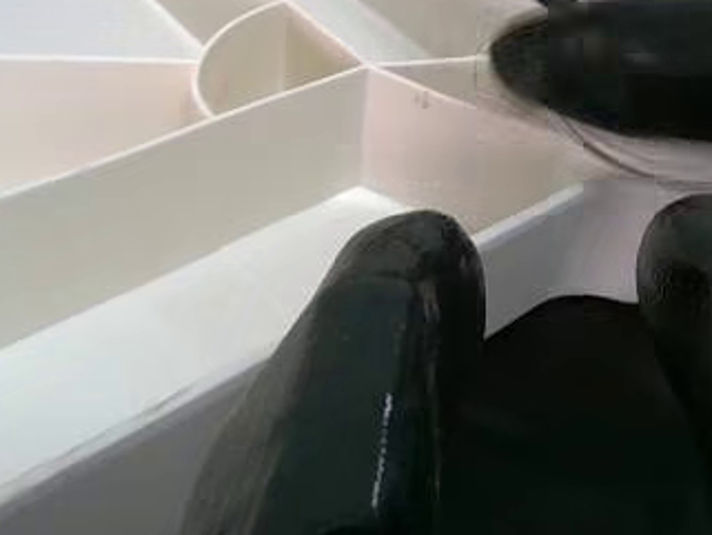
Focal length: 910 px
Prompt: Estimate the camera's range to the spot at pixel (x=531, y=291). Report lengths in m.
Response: That's 0.193 meters.

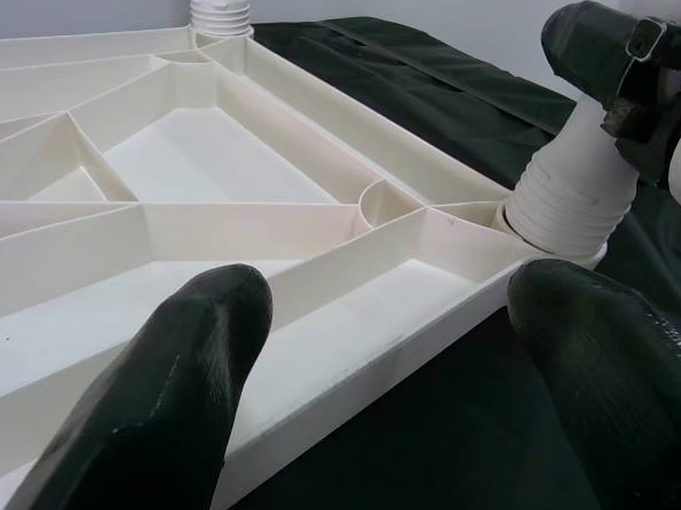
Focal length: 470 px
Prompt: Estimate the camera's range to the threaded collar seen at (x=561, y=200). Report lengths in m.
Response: That's 0.202 meters.

